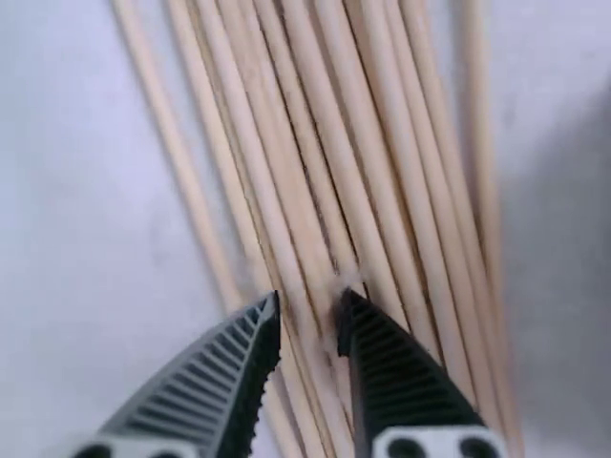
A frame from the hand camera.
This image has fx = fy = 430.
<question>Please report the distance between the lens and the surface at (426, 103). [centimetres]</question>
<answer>12.4 centimetres</answer>
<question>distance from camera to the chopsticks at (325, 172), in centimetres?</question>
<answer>12.7 centimetres</answer>
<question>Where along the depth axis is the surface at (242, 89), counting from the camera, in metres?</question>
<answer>0.125 metres</answer>
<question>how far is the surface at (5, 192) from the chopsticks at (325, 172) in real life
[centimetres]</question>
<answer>10.1 centimetres</answer>
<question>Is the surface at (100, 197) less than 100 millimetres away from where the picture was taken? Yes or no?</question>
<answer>no</answer>
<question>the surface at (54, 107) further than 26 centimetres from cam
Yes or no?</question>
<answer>no</answer>
